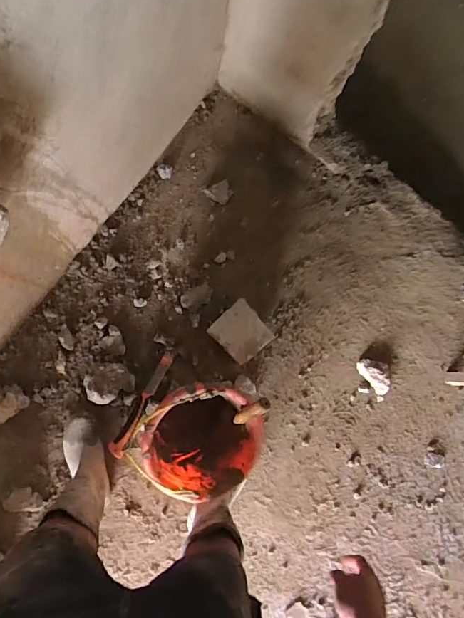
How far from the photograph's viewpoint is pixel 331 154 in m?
1.301

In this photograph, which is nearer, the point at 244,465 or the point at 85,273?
the point at 244,465

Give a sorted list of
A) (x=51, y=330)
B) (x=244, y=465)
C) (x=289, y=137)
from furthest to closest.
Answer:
(x=289, y=137) > (x=51, y=330) > (x=244, y=465)

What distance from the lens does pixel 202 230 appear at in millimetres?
1251

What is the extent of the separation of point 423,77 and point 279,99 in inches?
38.08

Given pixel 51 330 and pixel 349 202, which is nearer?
pixel 51 330

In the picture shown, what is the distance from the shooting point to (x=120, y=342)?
1177 millimetres

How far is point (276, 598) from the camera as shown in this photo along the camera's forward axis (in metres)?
1.172

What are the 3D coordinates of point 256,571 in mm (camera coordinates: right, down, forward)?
(69, 732, 1170)

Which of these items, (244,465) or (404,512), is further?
(404,512)

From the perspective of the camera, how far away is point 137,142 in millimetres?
1080

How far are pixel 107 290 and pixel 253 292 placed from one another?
0.418 m

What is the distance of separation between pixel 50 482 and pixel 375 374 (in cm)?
95.9

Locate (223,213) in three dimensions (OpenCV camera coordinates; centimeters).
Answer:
(-2.6, -28.3, 126.3)

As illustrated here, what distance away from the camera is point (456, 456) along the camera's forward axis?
128.6cm

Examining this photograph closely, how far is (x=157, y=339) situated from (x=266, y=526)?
615 mm

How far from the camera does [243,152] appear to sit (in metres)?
1.281

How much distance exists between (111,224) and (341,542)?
44.34 inches

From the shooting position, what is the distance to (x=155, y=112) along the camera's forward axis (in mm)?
1064

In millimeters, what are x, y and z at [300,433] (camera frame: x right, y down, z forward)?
(200, 363, 1227)

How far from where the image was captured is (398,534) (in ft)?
4.049

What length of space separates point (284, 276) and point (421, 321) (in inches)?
18.31

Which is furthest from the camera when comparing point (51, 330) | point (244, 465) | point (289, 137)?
point (289, 137)
